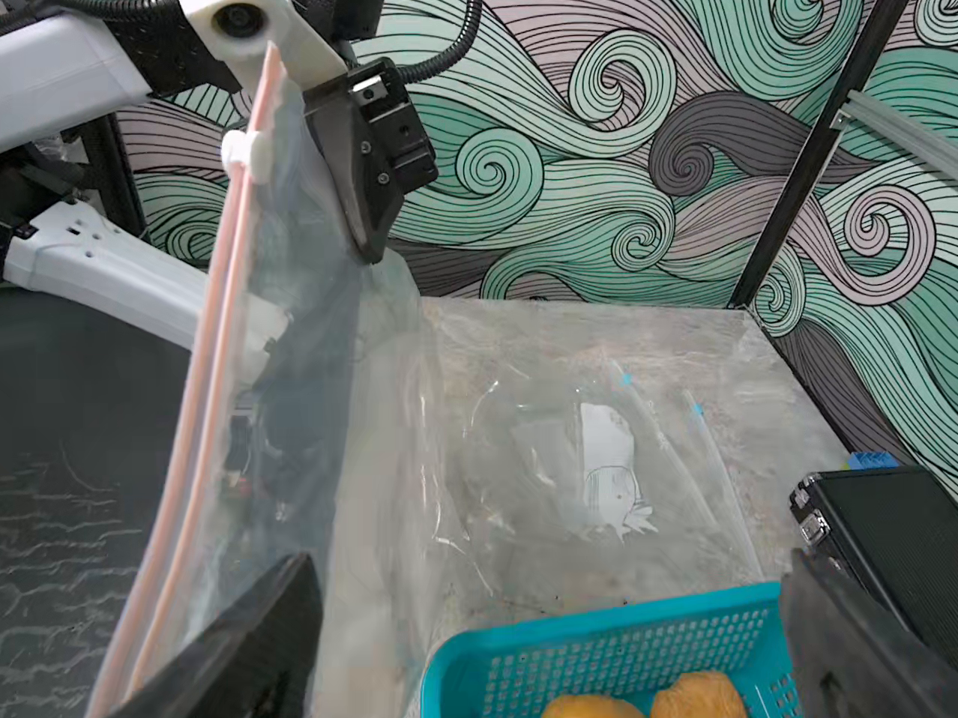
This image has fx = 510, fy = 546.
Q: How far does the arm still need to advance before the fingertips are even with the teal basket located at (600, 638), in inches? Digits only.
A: 7.3
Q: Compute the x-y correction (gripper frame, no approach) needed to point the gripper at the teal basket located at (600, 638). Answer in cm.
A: 3.5 right, then 31.9 down
